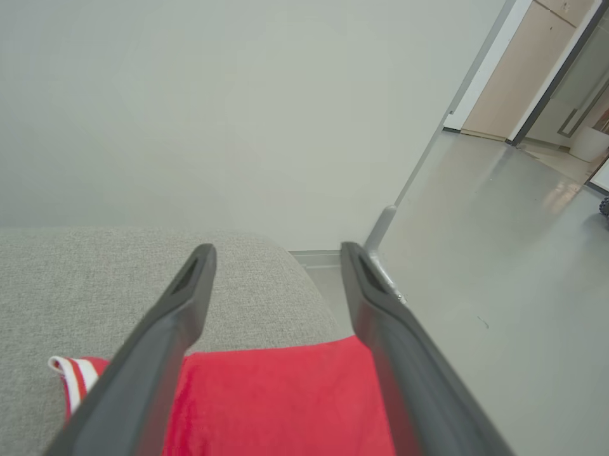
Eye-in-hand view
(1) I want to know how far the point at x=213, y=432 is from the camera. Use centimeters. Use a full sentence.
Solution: The point at x=213, y=432 has a depth from the camera of 16.2 centimeters.
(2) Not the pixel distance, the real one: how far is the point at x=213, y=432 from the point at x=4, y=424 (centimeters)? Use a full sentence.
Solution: In the real scene, the point at x=213, y=432 and the point at x=4, y=424 are separated by 11.2 centimeters, point to point.
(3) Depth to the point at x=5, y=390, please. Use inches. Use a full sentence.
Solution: The distance between the lens and the point at x=5, y=390 is 5.9 inches.
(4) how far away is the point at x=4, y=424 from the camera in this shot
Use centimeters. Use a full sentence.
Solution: Looking through the camera, the point at x=4, y=424 is about 14.0 centimeters away.
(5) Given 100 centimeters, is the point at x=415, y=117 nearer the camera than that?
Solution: yes
